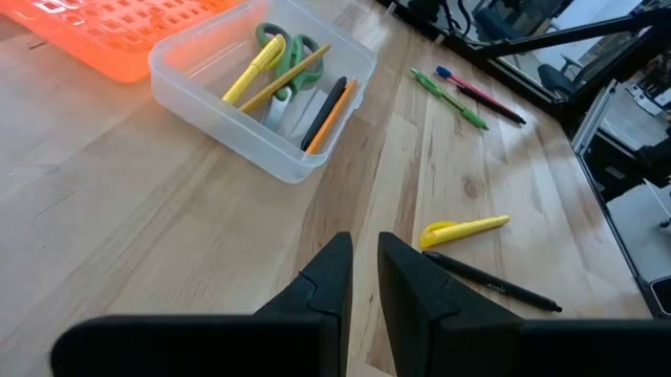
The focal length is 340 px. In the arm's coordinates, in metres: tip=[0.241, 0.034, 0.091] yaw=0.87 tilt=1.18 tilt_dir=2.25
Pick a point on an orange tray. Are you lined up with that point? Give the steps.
Orange tray: pixel (108, 30)
Where the gripper would land if lowered vertically: (275, 353)
Error right in the picture ≈ -0.165 m
Error up in the picture ≈ 0.201 m
Picture right, in the arm's axes = (cos(yaw), sin(yaw)) = (cos(0.87), sin(0.87)) = (0.645, 0.764)
Picture up, in the arm's axes = (-sin(yaw), cos(yaw)) = (-0.764, 0.645)
Move = error right * picture right + error up * picture up = -0.165 * (0.645, 0.764) + 0.201 * (-0.764, 0.645) = (-0.260, 0.004) m
Target = tip + move = (0.241, 0.034) + (-0.260, 0.004) = (-0.019, 0.038) m
Length of the move = sqrt((-0.260)^2 + 0.004^2) = 0.260 m
Lined up (within 0.02 m)? 0.260 >= 0.02, so no
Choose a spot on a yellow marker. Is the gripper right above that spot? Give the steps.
Yellow marker: pixel (441, 231)
Where the gripper would land if lowered vertically: (275, 353)
Error right in the picture ≈ 0.126 m
Error up in the picture ≈ 0.113 m
Picture right, in the arm's axes = (cos(yaw), sin(yaw)) = (cos(0.87), sin(0.87)) = (0.645, 0.764)
Picture up, in the arm's axes = (-sin(yaw), cos(yaw)) = (-0.764, 0.645)
Move = error right * picture right + error up * picture up = 0.126 * (0.645, 0.764) + 0.113 * (-0.764, 0.645) = (-0.005, 0.169) m
Target = tip + move = (0.241, 0.034) + (-0.005, 0.169) = (0.236, 0.203) m
Length of the move = sqrt((-0.005)^2 + 0.169^2) = 0.169 m
Lined up (within 0.02 m)? 0.169 >= 0.02, so no
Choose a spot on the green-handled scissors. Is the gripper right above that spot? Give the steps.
Green-handled scissors: pixel (301, 42)
Where the gripper would land if lowered vertically: (275, 353)
Error right in the picture ≈ -0.023 m, ignoring height (the point only appears right of the landing spot because of the viewpoint)
Error up in the picture ≈ 0.304 m
Picture right, in the arm's axes = (cos(yaw), sin(yaw)) = (cos(0.87), sin(0.87)) = (0.645, 0.764)
Picture up, in the arm's axes = (-sin(yaw), cos(yaw)) = (-0.764, 0.645)
Move = error right * picture right + error up * picture up = -0.023 * (0.645, 0.764) + 0.304 * (-0.764, 0.645) = (-0.247, 0.179) m
Target = tip + move = (0.241, 0.034) + (-0.247, 0.179) = (-0.006, 0.213) m
Length of the move = sqrt((-0.247)^2 + 0.179^2) = 0.305 m
Lined up (within 0.02 m)? 0.305 >= 0.02, so no
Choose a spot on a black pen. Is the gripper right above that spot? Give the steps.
Black pen: pixel (497, 284)
Where the gripper would land if lowered vertically: (275, 353)
Error right in the picture ≈ 0.181 m
Error up in the picture ≈ 0.080 m
Picture right, in the arm's axes = (cos(yaw), sin(yaw)) = (cos(0.87), sin(0.87)) = (0.645, 0.764)
Picture up, in the arm's axes = (-sin(yaw), cos(yaw)) = (-0.764, 0.645)
Move = error right * picture right + error up * picture up = 0.181 * (0.645, 0.764) + 0.080 * (-0.764, 0.645) = (0.056, 0.190) m
Target = tip + move = (0.241, 0.034) + (0.056, 0.190) = (0.297, 0.224) m
Length of the move = sqrt(0.056^2 + 0.190^2) = 0.198 m
Lined up (within 0.02 m)? 0.198 >= 0.02, so no
